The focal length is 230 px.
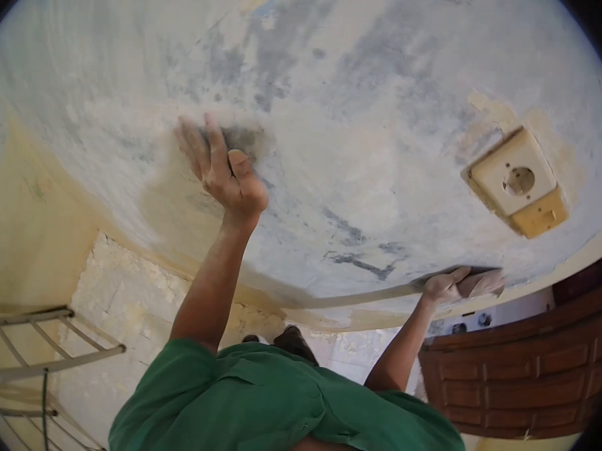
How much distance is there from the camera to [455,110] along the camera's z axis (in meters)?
0.138

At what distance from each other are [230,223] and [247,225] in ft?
0.078

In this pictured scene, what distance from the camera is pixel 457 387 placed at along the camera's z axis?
3.884 ft

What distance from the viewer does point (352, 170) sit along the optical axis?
23.3 centimetres

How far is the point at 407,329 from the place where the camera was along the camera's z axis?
38.3 cm

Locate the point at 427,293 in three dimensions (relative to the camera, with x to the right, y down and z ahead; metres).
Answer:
(0.236, 0.125, 0.372)

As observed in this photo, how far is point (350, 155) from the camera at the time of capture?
0.715ft

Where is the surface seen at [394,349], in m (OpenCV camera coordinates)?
(0.186, 0.243, 0.381)

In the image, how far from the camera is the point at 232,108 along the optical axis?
0.665ft

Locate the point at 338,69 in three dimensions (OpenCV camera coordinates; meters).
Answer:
(0.030, -0.118, 0.145)

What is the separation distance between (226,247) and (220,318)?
118mm

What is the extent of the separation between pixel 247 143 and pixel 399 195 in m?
0.177

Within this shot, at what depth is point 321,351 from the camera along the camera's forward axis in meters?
1.384

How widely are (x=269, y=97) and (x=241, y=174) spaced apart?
90 mm

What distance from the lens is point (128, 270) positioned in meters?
1.252

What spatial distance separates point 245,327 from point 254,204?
1.287 m

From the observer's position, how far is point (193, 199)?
39.0cm

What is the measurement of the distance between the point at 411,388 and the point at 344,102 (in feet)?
7.375
